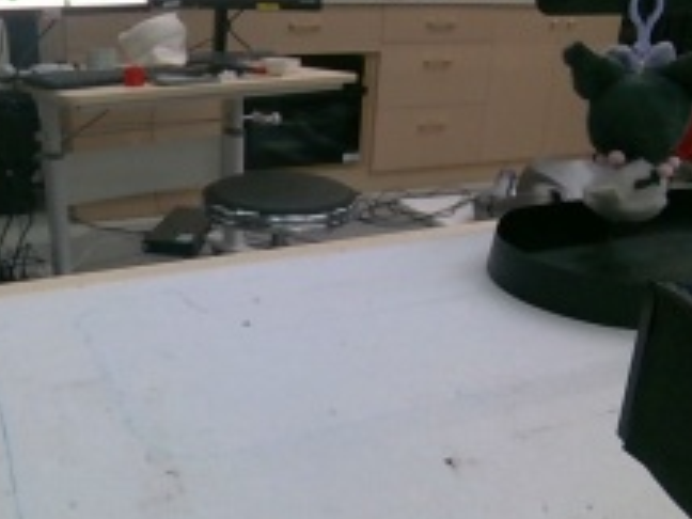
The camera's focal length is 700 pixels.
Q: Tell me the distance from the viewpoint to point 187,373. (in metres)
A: 0.344 m
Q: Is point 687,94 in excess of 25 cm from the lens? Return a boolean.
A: True
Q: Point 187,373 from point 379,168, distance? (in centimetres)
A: 271.1 cm
